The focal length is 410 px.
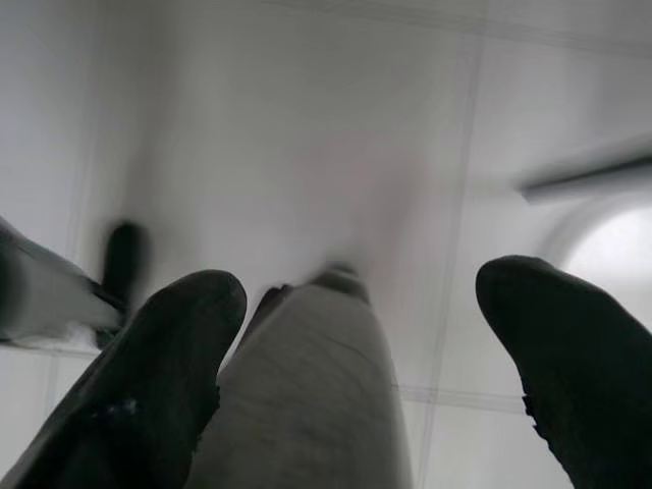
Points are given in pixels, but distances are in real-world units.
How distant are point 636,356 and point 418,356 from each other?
0.582 meters

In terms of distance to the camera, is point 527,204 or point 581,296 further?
point 527,204

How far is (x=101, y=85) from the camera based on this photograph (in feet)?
2.087

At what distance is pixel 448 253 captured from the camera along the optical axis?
61.3 cm

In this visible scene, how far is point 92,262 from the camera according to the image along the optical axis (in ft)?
2.003

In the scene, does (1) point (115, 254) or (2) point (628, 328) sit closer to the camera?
(2) point (628, 328)

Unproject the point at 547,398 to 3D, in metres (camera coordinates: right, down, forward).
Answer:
(0.040, 0.029, 0.075)

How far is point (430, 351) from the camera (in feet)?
2.022

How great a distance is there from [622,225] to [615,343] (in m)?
0.669

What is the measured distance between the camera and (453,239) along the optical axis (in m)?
0.612

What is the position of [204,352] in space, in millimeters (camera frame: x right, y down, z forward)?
(-24, 22, 79)

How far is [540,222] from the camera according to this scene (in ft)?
2.004

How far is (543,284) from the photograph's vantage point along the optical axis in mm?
82

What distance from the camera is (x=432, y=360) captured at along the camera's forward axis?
2.024 feet

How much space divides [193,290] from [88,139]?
0.660 metres

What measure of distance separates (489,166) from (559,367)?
0.592 meters

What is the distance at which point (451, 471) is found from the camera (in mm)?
617

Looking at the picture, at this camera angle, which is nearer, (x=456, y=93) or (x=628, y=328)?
(x=628, y=328)

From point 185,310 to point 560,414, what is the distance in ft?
0.227

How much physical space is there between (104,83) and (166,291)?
2.245 feet

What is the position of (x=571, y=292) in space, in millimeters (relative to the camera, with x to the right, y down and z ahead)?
(46, 10, 76)
